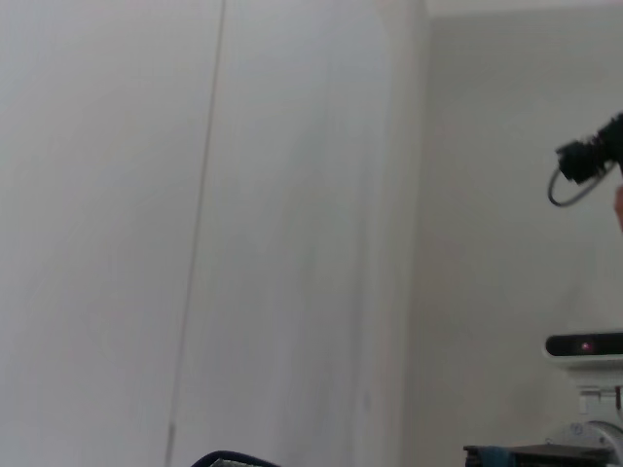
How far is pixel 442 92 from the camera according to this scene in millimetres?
1644

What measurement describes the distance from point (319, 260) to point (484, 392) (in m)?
0.733

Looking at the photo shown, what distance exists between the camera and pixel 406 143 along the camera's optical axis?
1.469 metres

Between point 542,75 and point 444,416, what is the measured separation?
91.6cm

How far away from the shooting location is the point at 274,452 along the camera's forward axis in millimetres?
856

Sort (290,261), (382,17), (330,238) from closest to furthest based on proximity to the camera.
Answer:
(290,261) < (330,238) < (382,17)

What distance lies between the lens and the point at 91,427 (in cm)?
52.4

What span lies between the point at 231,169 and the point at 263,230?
0.367 feet

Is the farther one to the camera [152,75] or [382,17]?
[382,17]

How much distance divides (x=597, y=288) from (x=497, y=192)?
331 mm

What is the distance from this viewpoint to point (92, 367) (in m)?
0.522

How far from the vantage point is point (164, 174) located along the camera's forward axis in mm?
601

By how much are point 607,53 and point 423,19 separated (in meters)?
0.468

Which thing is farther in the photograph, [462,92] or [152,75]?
[462,92]

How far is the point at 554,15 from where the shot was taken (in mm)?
1573

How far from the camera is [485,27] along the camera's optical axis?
1.633m

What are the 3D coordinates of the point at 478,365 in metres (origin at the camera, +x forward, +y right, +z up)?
(1.489, 0.432, -0.323)

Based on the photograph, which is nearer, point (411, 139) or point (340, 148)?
point (340, 148)

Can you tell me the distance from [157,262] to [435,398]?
110.3cm

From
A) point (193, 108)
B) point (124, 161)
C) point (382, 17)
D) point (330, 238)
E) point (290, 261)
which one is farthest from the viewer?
point (382, 17)

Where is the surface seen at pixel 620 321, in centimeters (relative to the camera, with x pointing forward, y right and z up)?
(140.0, 73.7, -20.0)

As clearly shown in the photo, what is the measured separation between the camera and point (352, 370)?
3.787 ft

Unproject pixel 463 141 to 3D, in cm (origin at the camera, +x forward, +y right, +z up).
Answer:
(160.0, 42.6, 25.5)
